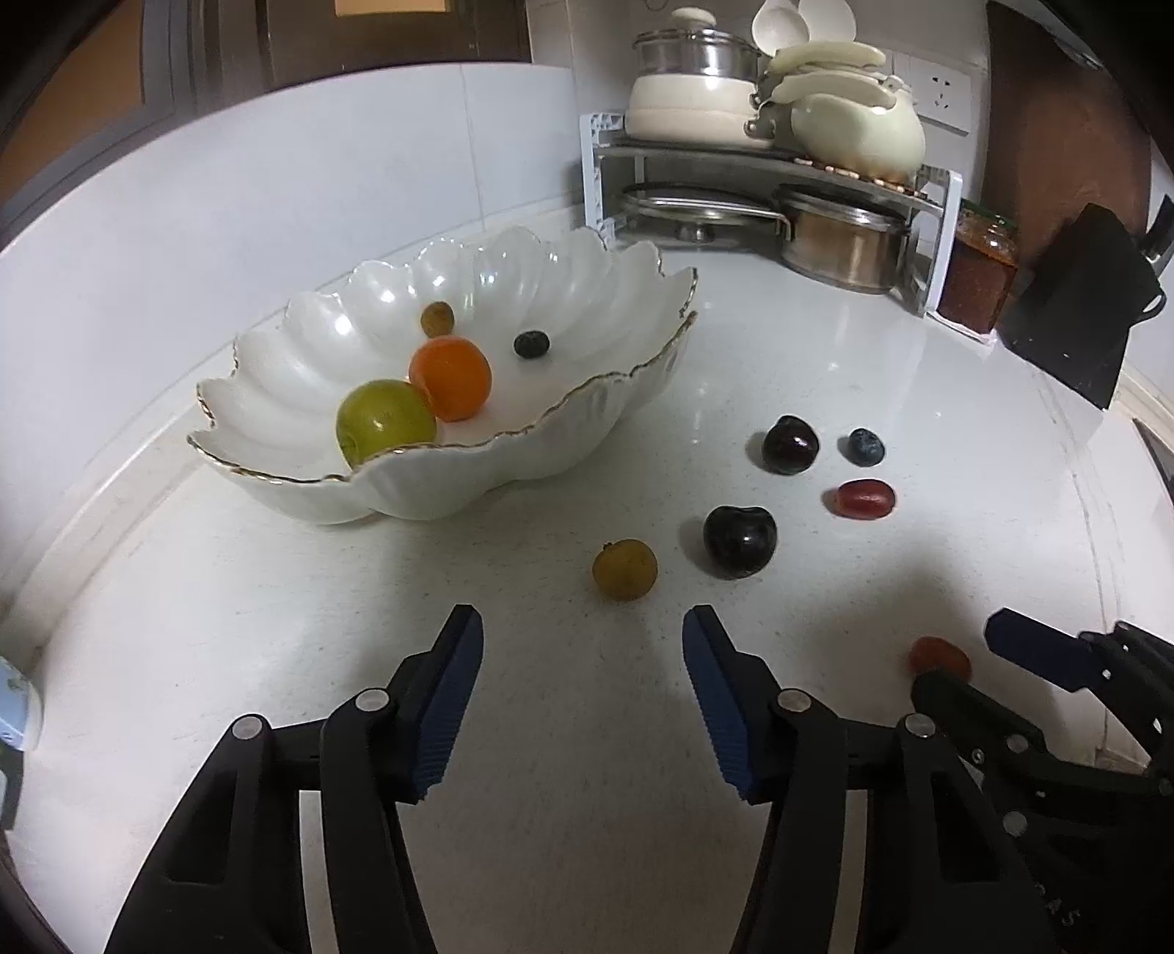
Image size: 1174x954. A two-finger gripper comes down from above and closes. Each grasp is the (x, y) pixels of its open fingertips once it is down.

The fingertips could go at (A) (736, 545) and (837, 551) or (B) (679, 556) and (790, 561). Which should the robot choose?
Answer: B

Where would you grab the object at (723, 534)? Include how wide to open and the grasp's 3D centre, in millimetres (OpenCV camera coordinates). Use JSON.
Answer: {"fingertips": [[712, 496], [762, 621]], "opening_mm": 62, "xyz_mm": [60, 21, 169]}

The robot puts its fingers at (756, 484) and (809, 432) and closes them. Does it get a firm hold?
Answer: Yes

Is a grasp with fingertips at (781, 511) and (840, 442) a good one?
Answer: No

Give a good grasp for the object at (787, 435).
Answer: [[741, 441], [834, 474]]

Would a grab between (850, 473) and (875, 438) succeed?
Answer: Yes

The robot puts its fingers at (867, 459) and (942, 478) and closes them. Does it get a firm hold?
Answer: No

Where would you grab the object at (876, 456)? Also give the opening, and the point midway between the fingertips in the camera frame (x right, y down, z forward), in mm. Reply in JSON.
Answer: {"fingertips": [[823, 446], [903, 461]], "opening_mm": 51, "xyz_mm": [151, -24, 207]}

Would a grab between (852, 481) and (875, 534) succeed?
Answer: Yes

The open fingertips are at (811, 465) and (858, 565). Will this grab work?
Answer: No

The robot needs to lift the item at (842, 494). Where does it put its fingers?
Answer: [[848, 479], [875, 538]]

